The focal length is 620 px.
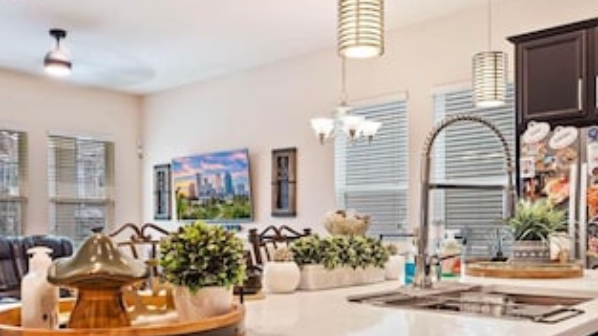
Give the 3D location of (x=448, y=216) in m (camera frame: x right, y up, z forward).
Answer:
(1.28, -0.42, 5.25)

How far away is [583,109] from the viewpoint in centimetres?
399

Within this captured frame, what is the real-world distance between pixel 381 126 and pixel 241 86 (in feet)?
6.81

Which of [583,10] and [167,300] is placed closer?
[167,300]

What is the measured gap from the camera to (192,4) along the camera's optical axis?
17.3 ft

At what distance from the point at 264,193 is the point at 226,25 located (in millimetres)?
1918

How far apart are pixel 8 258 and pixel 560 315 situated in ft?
19.6

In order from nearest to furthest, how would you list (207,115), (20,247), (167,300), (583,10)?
(167,300) → (583,10) → (20,247) → (207,115)

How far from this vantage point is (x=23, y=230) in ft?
23.9

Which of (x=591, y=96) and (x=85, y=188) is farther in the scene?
(x=85, y=188)

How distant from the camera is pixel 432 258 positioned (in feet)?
6.67

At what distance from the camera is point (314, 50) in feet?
21.2

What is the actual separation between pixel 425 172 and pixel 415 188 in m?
3.62

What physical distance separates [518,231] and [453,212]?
267cm

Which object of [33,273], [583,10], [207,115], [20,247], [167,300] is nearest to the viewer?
[33,273]

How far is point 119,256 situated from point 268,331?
0.34m

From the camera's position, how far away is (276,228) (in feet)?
20.3

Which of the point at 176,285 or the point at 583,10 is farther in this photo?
the point at 583,10

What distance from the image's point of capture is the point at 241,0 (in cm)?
517

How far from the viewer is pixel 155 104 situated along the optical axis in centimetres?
839

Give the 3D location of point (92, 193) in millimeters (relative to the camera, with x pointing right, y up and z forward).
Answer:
(-2635, -348, 8023)

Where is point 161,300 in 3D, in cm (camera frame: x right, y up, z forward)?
(-30, -29, 135)

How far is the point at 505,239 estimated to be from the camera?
2.84 m
